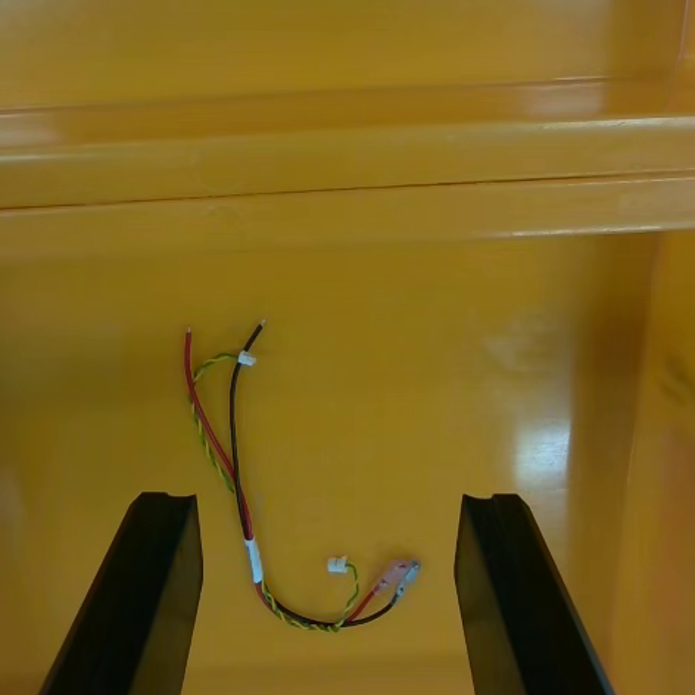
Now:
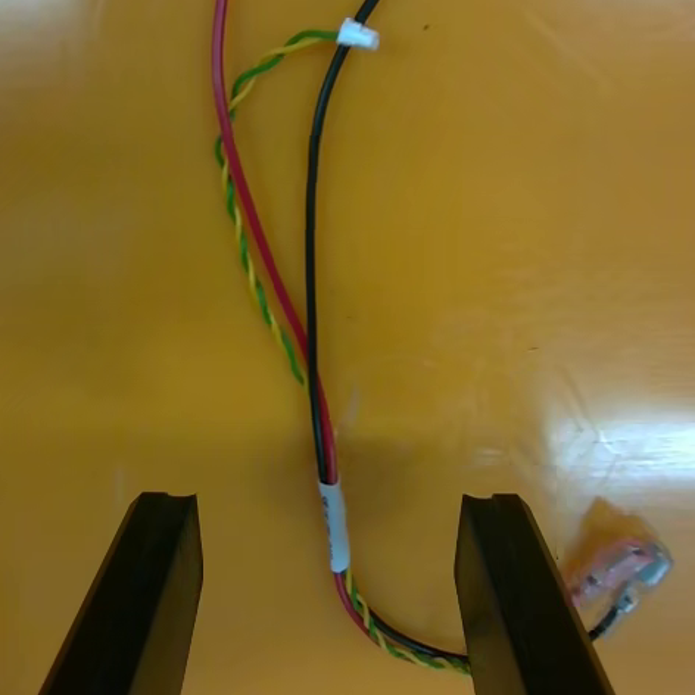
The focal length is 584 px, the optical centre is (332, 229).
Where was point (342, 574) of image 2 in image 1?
[259, 583]
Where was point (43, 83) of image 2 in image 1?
[110, 372]
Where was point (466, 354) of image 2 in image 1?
[309, 476]
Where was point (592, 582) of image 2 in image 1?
[384, 582]
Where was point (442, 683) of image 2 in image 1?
[317, 638]
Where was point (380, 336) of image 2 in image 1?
[268, 470]
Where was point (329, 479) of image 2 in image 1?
[249, 537]
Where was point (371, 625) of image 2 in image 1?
[276, 608]
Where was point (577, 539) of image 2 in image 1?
[376, 560]
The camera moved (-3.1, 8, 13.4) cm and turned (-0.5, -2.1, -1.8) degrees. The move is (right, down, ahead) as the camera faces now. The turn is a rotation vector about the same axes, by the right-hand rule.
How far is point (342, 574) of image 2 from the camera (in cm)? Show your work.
Match in image 1: (259, 583)
Lens distortion: small
Corrected for the turn = (259, 583) rotated by (0.5, 2.1, 1.8) degrees = (270, 572)
Parallax in x = 270 - 342 = -72 px
Pixels from centre = 270 - 332 = -62 px
Depth = (focal length · move right - pixels from centre · move ahead) / parallax = (584 · (-3.1) - (-62) · 13.4) / (-72) = (-1810.4 - (-830.8)) / (-72) = -979.6 / (-72) = 13.6 cm
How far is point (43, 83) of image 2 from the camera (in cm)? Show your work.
Match in image 1: (110, 372)
Lens distortion: small
Corrected for the turn = (110, 372) rotated by (0.5, 2.1, 1.8) degrees = (130, 358)
Parallax in y = 358 - 83 = 275 px
Pixels from centre = 358 - 229 = 129 px
Depth = (focal length · move down - pixels from centre · move ahead) / parallax = (584 · 8 - 129 · 13.4) / 275 = (4672 - 1728.6) / 275 = 2943.4 / 275 = 10.7 cm
